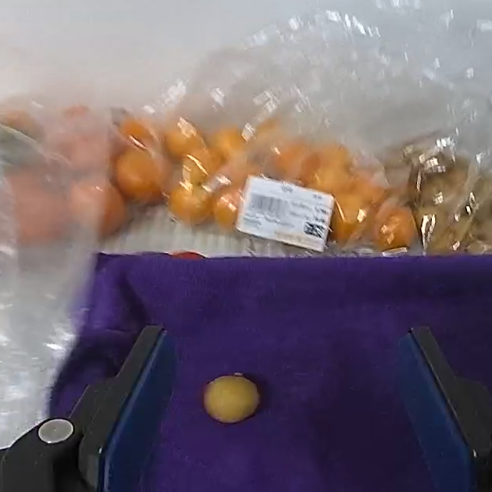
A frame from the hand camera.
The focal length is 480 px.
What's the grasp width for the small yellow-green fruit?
Roughly 3.0 cm
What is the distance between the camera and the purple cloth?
Roughly 23.4 cm
